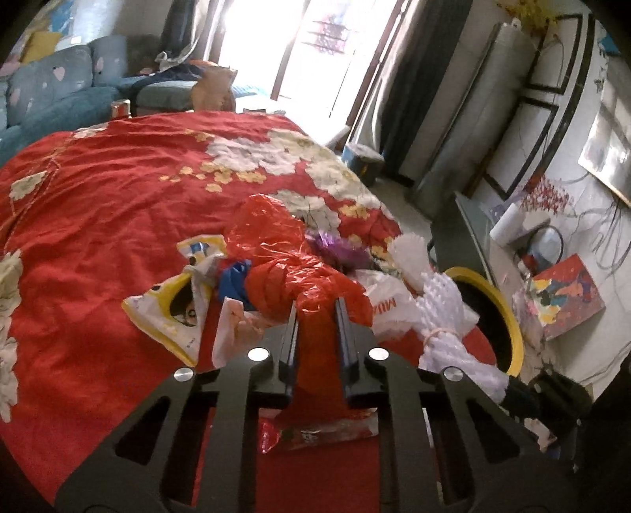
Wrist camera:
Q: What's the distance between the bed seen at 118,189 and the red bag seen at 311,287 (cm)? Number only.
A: 28.8
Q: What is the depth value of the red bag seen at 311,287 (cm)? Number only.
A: 12.2
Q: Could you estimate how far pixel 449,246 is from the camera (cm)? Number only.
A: 106.9
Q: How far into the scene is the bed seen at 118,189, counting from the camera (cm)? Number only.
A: 22.7
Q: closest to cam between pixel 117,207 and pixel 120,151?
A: pixel 117,207
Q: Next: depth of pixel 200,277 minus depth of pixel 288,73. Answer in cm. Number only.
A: -171.6
